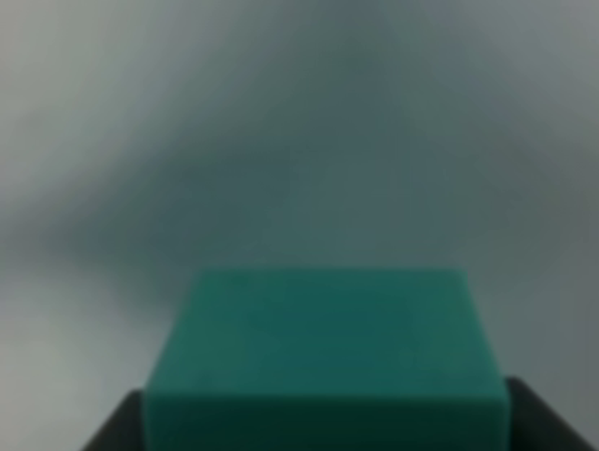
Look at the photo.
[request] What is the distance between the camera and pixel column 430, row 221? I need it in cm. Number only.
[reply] 17.6
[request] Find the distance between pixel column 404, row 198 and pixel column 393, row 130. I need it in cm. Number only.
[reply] 1.4
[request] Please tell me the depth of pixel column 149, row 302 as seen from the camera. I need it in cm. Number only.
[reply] 17.7
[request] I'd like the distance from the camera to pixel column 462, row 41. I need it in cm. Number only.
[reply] 16.6
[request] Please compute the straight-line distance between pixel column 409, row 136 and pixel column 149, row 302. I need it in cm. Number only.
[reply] 6.2
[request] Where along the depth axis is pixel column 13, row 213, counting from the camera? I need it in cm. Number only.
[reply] 17.3
